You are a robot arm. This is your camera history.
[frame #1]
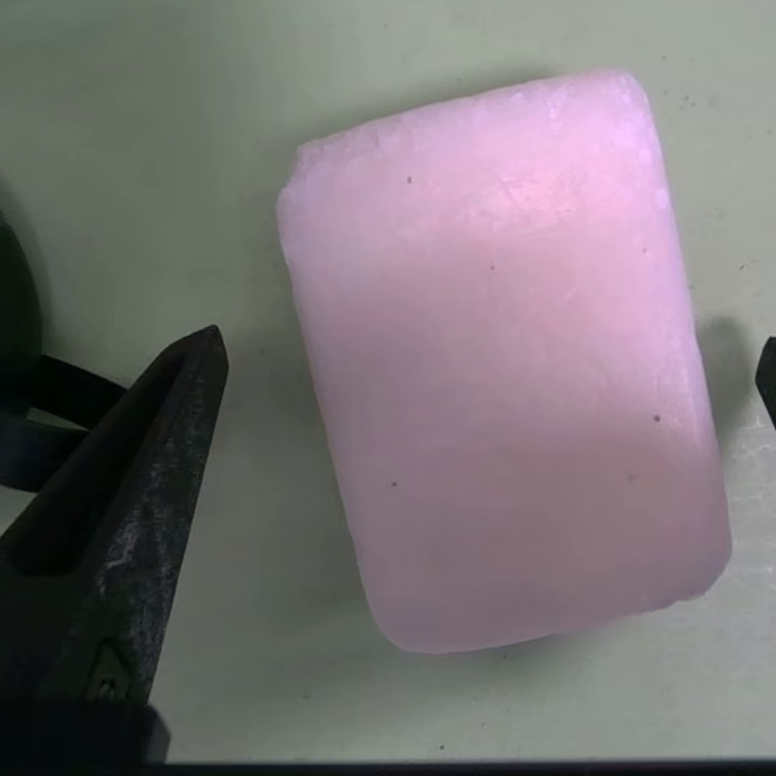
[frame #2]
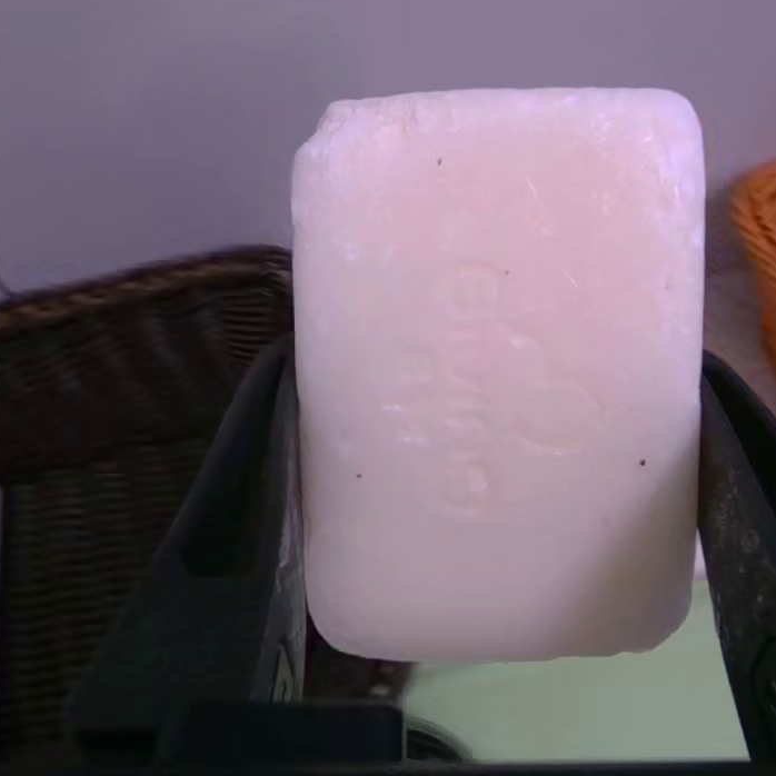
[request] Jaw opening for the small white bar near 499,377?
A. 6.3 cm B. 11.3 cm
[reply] A. 6.3 cm
